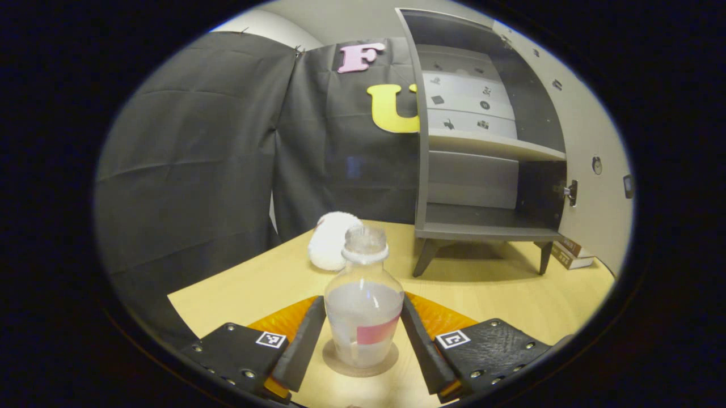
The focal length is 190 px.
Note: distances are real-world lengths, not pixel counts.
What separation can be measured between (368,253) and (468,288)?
1.208 ft

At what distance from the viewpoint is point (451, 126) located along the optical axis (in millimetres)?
528

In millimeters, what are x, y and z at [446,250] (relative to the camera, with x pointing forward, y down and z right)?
(532, 167, 278)

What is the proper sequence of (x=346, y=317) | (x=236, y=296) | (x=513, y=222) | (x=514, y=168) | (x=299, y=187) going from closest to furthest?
1. (x=346, y=317)
2. (x=236, y=296)
3. (x=513, y=222)
4. (x=514, y=168)
5. (x=299, y=187)

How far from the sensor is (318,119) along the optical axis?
2.835 ft

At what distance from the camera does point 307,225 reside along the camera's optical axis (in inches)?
40.13

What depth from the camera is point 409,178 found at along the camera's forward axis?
782mm

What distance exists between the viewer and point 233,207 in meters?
0.72

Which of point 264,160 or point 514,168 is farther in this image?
point 264,160

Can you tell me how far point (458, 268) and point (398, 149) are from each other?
61.2cm

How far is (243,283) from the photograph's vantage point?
331 millimetres

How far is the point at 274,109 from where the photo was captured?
33.36 inches

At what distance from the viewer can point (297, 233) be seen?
3.453ft

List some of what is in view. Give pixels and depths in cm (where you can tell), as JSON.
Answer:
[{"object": "grey cabinet", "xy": [481, 230], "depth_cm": 32.0}, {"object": "clear bottle", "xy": [363, 306]}, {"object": "books", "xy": [569, 255]}, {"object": "round brown coaster", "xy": [340, 367]}]

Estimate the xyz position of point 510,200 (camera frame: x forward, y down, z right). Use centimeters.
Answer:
(49.3, -2.0, 53.9)

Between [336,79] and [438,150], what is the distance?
2.649 ft

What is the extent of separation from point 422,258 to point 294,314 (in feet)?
1.12
